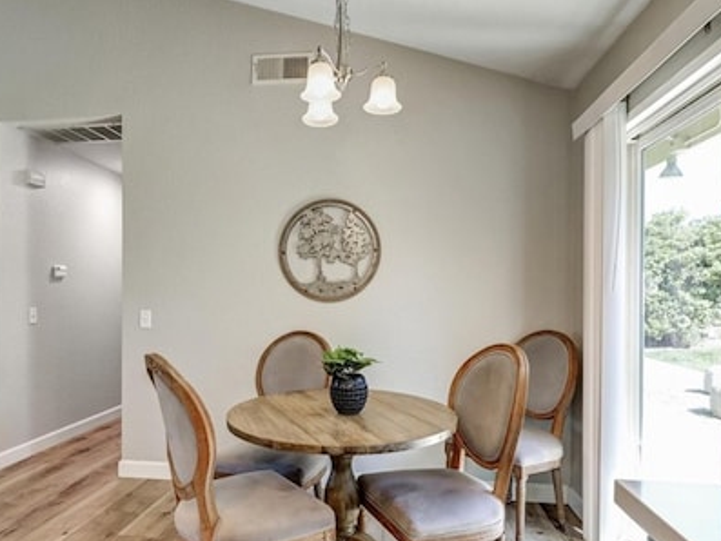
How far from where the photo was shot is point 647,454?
267cm

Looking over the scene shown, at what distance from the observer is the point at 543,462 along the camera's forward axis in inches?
108

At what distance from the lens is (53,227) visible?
4077mm

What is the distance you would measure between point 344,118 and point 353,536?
247cm

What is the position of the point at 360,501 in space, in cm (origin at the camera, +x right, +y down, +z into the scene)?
(-1, 100, 216)

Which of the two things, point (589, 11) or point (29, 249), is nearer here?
point (589, 11)

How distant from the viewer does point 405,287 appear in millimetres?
3326

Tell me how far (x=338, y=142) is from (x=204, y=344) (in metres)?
1.61

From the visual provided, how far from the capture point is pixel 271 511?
1.77 metres

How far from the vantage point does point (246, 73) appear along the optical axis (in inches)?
134

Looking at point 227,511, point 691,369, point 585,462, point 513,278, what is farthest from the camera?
point 513,278

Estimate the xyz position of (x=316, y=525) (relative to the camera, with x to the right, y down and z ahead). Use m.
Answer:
(-0.16, 0.92, 1.79)

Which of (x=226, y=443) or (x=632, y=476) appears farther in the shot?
(x=226, y=443)

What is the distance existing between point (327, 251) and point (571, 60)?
175 centimetres

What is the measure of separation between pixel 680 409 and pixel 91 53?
409 cm

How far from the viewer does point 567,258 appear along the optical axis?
10.9 ft

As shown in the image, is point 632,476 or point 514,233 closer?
point 632,476

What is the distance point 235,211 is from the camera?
337cm

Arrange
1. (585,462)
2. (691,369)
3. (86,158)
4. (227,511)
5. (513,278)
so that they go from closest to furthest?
1. (227,511)
2. (691,369)
3. (585,462)
4. (513,278)
5. (86,158)

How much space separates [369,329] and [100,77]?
2.57 meters

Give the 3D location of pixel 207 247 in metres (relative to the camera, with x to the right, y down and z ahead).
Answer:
(-1.04, -0.15, 3.36)

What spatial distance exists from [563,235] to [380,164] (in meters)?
1.23

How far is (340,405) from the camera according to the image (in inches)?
84.0
